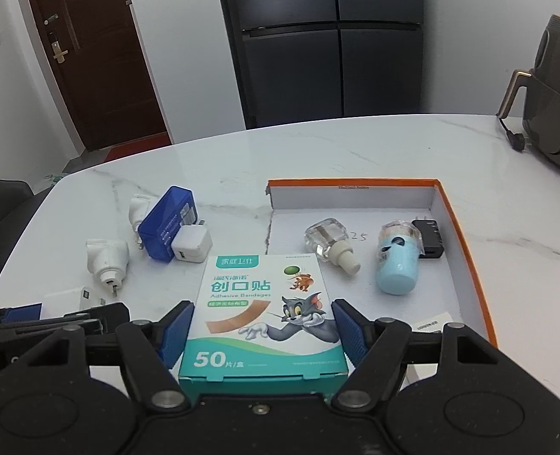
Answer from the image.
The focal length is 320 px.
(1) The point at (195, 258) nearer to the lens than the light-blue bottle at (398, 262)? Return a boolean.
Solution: false
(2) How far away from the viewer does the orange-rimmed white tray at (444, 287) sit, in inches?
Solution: The z-distance from the camera to the orange-rimmed white tray at (444, 287) is 12.6 in.
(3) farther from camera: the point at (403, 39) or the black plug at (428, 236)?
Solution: Out of the point at (403, 39) and the black plug at (428, 236), the one further from the camera is the point at (403, 39).
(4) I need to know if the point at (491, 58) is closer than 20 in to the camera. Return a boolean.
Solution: false
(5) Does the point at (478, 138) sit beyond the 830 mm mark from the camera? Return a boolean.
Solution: false
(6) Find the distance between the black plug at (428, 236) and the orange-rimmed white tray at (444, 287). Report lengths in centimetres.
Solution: The 3D distance between the black plug at (428, 236) and the orange-rimmed white tray at (444, 287) comes to 6.3 cm.
